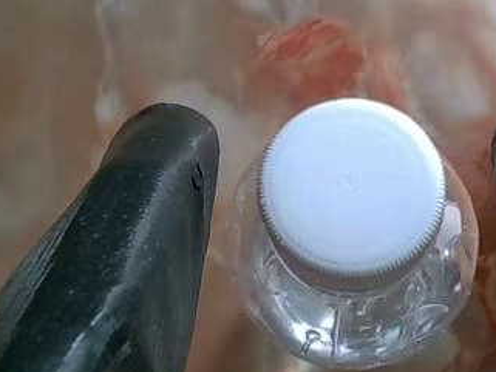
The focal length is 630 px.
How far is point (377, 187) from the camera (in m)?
0.090
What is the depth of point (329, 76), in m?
0.242
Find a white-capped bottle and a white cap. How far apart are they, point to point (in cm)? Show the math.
White-capped bottle: at (354, 221), depth ≈ 8.7 cm
White cap: at (351, 187), depth ≈ 9.0 cm
Offset in the image plane ≈ 0.4 cm
Depth offset = 9.0 − 8.7 = 0.3 cm
Straight-line distance = √(offset in the image plane² + depth offset²) = √(0.4² + 0.3²) = 0.5 cm
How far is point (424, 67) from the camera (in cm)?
24.2
